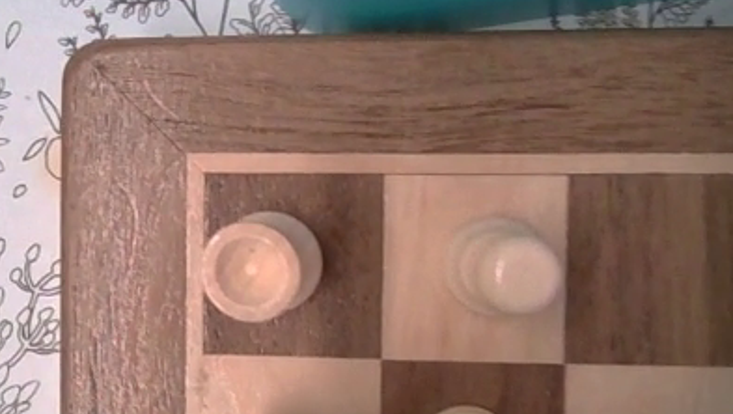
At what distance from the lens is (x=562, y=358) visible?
0.440 ft

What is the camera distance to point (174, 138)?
0.134m

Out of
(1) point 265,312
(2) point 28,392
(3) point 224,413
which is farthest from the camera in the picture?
(2) point 28,392

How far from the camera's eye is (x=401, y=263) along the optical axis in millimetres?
134

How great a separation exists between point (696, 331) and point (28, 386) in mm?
125

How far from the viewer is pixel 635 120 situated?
13.5cm

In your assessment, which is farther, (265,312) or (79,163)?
(79,163)

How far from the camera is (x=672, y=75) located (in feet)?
0.445

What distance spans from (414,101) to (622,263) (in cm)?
4.2

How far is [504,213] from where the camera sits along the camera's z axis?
0.441ft

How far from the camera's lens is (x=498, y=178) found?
0.135 m

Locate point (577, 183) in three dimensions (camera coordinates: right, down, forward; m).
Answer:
(0.033, -0.004, 0.135)

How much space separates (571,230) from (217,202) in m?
0.058

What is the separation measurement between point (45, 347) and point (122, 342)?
0.034m

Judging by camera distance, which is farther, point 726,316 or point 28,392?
point 28,392

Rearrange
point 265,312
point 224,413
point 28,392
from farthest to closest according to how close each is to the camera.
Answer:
point 28,392, point 224,413, point 265,312

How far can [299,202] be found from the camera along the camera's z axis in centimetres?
13.4

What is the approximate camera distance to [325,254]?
134 mm

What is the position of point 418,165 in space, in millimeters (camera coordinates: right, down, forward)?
(8, -7, 134)

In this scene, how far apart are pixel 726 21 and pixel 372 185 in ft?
0.257

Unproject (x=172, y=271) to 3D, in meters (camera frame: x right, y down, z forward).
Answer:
(-0.033, 0.011, 0.133)

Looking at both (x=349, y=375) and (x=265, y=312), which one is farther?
(x=349, y=375)

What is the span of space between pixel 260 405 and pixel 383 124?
5.1cm
